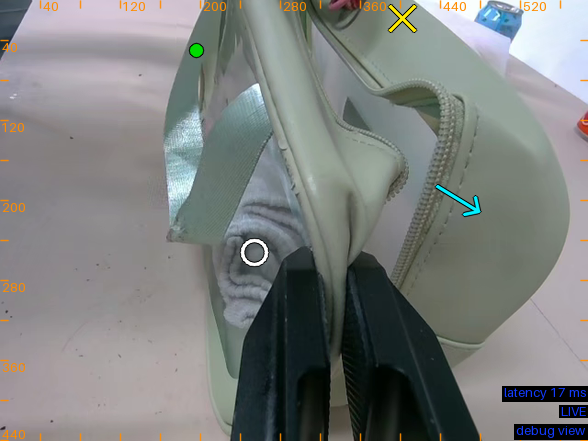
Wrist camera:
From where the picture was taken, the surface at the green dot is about 7.8 inches away.
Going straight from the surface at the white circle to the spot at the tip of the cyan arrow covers 3.2 inches.
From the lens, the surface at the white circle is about 5.6 inches away.
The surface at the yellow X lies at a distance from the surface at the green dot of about 4.5 inches.
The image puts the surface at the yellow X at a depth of 5.3 inches.
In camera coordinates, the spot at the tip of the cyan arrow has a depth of 3.8 inches.
